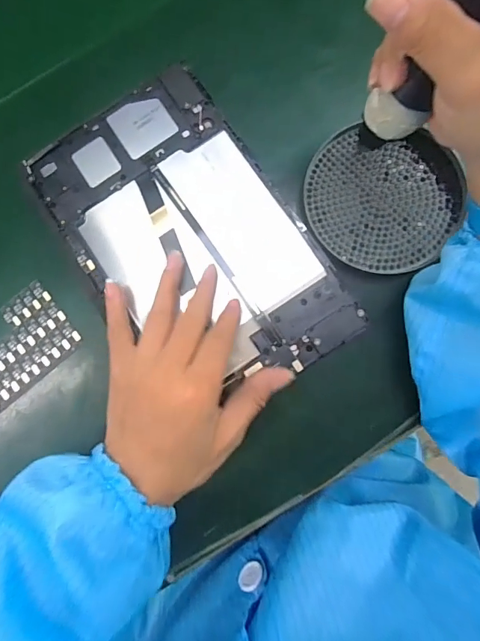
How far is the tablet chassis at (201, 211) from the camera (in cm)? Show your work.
Endpoints: (117, 102), (301, 371)
Real size ≈ 23.6 cm
Size in the image = √((301 − 117)² + (371 − 102)²) = 326 px
Focal length ≈ 430 px
Depth = focal length × real size / size in the image = 430 × 23.6 / 326 = 31.1 cm
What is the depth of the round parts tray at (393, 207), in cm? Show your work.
Endpoints: (302, 199), (465, 199)
Real size ≈ 12.2 cm
Size in the image = 465 − 302 = 163 px
Depth = focal length × real size / size in the image = 430 × 12.2 / 163 = 32.2 cm
